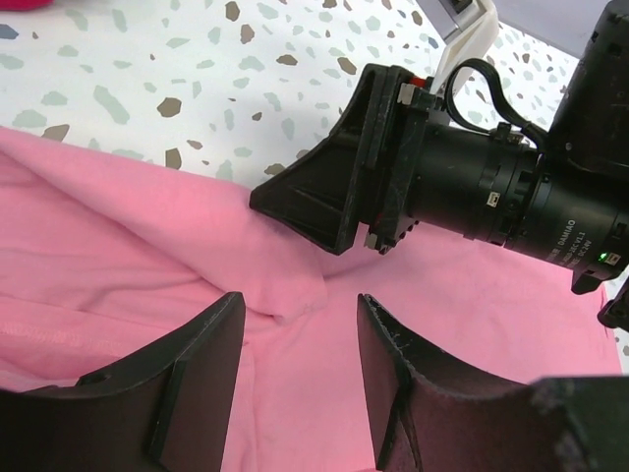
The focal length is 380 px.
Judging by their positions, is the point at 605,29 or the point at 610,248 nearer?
the point at 605,29

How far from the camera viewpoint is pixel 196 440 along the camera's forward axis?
0.292 ft

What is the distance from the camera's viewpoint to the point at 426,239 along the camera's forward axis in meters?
0.354

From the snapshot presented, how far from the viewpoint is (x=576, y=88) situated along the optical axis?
15.5 cm

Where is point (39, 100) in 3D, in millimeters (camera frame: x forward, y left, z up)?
(248, 184, 90)

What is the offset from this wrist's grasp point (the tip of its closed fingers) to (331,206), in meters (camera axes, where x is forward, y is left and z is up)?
(0.076, -0.014, 0.043)

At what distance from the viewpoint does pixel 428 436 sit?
5.8cm

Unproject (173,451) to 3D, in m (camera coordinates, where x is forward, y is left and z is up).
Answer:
(0.075, 0.029, -0.042)

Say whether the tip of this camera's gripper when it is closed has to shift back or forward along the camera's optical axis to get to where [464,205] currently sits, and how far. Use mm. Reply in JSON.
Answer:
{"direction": "forward", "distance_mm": 49}

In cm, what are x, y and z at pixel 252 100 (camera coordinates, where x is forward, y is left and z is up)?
(31.3, 5.6, 11.3)

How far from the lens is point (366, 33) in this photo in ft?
1.267

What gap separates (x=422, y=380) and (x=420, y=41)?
1.421ft

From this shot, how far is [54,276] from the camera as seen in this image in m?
0.226

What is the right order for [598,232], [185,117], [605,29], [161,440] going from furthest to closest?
1. [185,117]
2. [598,232]
3. [605,29]
4. [161,440]

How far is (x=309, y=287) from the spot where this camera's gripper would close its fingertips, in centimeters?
13.8

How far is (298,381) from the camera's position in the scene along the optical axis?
10.80 inches

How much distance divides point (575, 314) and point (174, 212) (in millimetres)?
424

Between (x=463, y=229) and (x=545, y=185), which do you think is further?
(x=463, y=229)

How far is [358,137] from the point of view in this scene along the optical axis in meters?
0.202

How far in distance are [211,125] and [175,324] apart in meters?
0.150

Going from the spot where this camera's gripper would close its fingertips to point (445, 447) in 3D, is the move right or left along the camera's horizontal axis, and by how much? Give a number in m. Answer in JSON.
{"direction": "right", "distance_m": 0.026}

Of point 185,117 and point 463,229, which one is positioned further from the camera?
point 185,117

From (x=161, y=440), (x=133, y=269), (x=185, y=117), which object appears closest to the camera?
(x=161, y=440)

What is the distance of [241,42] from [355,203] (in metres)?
0.206

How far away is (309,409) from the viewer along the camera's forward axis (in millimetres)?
273

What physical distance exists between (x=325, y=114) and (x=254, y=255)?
15.0 centimetres

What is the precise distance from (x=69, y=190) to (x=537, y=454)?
0.876ft
